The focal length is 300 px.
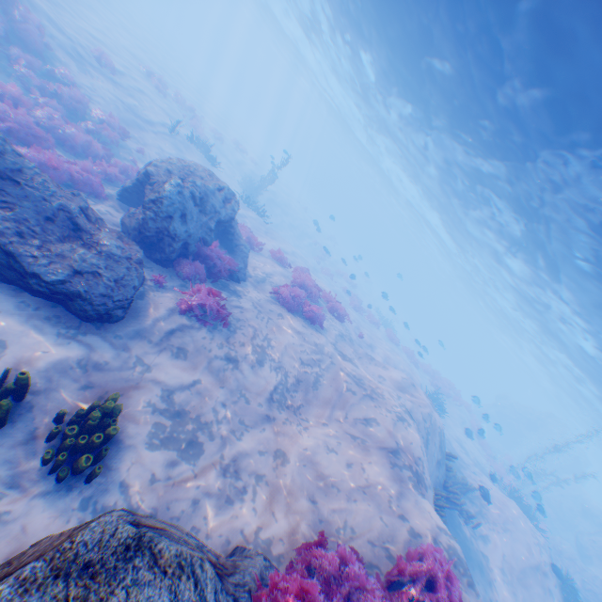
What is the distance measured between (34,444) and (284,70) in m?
83.3

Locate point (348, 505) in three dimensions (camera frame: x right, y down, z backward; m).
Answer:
(0.94, 4.04, -5.95)

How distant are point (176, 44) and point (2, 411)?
6412 cm

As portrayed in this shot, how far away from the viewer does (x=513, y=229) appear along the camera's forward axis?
64.0 feet

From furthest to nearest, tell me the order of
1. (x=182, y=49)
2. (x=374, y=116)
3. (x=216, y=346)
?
(x=182, y=49) → (x=374, y=116) → (x=216, y=346)

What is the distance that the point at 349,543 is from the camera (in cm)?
533

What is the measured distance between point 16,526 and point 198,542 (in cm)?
224

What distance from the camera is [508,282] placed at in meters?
28.5

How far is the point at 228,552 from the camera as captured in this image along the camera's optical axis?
4566 millimetres

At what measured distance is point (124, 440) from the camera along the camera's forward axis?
198 inches

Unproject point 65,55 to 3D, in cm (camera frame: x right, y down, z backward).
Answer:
(-1122, -1166, -1433)

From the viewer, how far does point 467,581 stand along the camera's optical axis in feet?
17.4

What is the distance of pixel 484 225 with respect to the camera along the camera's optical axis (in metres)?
23.5

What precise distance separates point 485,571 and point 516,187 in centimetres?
1748

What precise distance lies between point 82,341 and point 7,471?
2299 millimetres

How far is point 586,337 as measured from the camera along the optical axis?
2102 cm

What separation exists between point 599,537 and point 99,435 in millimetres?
36661

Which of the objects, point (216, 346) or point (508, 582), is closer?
point (216, 346)

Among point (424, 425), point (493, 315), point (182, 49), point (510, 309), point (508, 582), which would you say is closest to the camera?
point (424, 425)

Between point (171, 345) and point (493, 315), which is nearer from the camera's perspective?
point (171, 345)

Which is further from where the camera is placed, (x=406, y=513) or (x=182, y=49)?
(x=182, y=49)

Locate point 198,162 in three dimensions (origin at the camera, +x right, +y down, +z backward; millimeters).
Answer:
(-7025, -9550, -20719)

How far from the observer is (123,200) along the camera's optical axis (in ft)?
34.5
